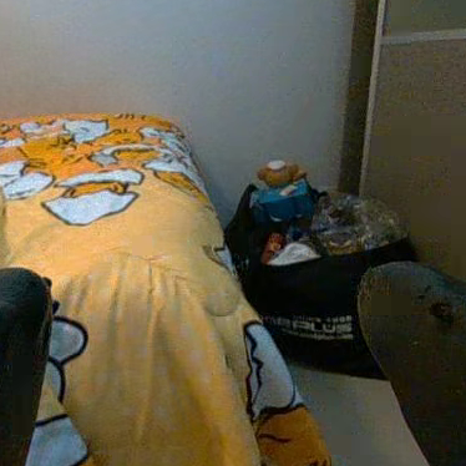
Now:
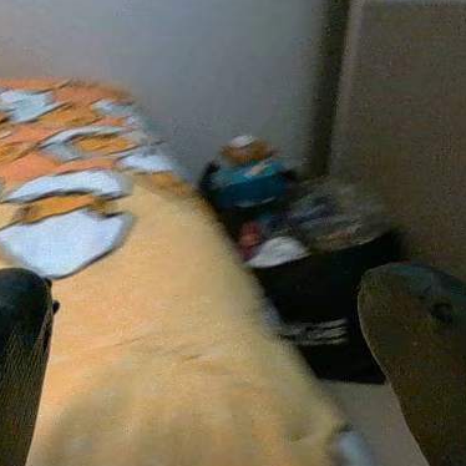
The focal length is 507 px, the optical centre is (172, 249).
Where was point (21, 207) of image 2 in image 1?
[68, 189]
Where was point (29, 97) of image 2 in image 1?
[90, 125]
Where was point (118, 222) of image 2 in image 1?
[130, 197]
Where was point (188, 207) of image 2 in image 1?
[186, 192]
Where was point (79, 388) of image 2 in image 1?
[80, 270]
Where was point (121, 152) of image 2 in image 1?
[147, 160]
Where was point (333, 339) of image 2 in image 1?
[343, 334]
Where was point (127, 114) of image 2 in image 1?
[164, 137]
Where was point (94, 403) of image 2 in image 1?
[87, 277]
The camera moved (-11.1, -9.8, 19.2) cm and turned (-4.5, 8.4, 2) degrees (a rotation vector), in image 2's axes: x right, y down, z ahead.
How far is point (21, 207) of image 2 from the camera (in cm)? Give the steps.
Same point in image 1: (68, 189)
Lens distortion: small
Corrected for the turn = (68, 189) rotated by (4.5, -8.4, -2) degrees = (-17, 150)
Parallax in y = 150 - 207 = -57 px
Pixels from centre = 150 - 249 = -99 px
Depth = (focal length · move down - pixels from centre · move ahead) / parallax = (507 · (-9.8) - (-99) · 19.2) / (-57) = (-4968.6 - (-1900.8)) / (-57) = -3067.8 / (-57) = 53.8 cm
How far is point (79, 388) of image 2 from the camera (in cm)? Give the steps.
Same point in image 1: (80, 270)
Lens distortion: small
Corrected for the turn = (80, 270) rotated by (4.5, -8.4, -2) degrees = (1, 235)
Parallax in y = 235 - 388 = -153 px
Pixels from centre = 235 - 249 = -14 px
Depth = (focal length · move down - pixels from centre · move ahead) / parallax = (507 · (-9.8) - (-14) · 19.2) / (-153) = (-4968.6 - (-268.8)) / (-153) = -4699.8 / (-153) = 30.7 cm
